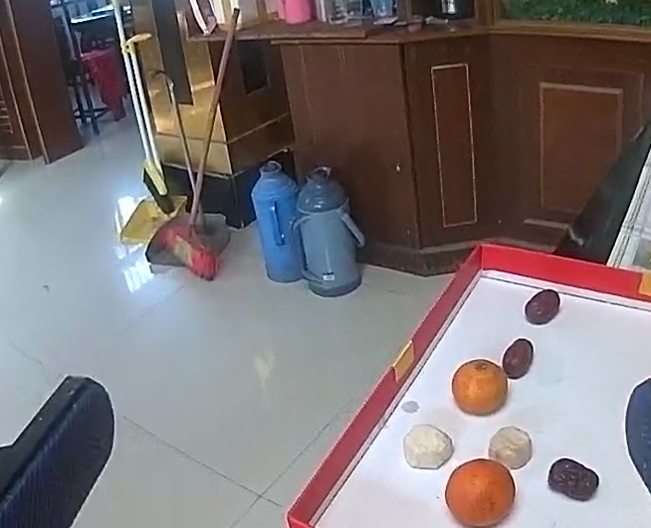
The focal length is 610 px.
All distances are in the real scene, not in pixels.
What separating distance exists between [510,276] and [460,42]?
1246mm

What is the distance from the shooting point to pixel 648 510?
26.0cm

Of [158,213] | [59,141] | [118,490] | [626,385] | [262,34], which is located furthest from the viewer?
[59,141]

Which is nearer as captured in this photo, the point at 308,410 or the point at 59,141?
the point at 308,410

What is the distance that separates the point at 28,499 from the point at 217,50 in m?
2.064

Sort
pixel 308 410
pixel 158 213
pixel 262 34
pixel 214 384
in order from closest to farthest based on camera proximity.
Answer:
pixel 308 410
pixel 214 384
pixel 262 34
pixel 158 213

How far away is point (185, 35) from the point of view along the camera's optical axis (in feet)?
6.544

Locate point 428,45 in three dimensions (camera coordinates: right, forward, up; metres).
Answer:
(0.265, 1.510, 0.567)

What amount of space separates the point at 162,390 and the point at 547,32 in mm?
1372

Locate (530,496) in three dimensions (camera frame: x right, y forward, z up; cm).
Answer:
(10.1, 28.4, -12.0)

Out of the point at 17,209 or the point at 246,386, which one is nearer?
the point at 246,386

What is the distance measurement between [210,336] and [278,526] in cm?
71.9

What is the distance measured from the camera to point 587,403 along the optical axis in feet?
1.084

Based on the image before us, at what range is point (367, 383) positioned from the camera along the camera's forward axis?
151.9cm

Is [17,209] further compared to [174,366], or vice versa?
[17,209]

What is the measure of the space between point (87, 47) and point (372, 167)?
9.386 ft

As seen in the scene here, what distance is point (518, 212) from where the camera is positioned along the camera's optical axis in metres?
1.738

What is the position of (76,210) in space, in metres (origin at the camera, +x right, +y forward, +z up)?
(-1.188, 2.749, 0.233)

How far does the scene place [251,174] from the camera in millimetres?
2262

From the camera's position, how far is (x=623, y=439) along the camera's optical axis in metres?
0.302

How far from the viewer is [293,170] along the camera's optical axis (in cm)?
209.5

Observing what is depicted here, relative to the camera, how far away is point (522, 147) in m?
1.615

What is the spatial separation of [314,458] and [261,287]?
2.433ft
